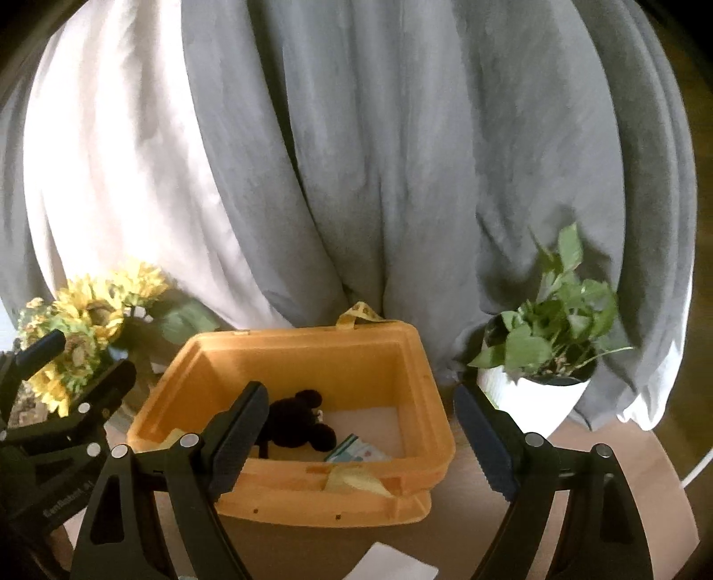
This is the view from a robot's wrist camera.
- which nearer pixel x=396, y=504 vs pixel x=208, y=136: pixel x=396, y=504
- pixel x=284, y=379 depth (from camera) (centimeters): 33.7
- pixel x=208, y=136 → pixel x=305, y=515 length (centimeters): 46.8
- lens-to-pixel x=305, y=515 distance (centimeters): 22.4
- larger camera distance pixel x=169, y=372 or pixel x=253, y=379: pixel x=253, y=379
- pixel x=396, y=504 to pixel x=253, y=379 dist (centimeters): 23.7
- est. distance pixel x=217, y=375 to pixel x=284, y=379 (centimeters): 9.9
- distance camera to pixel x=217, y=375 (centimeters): 33.3
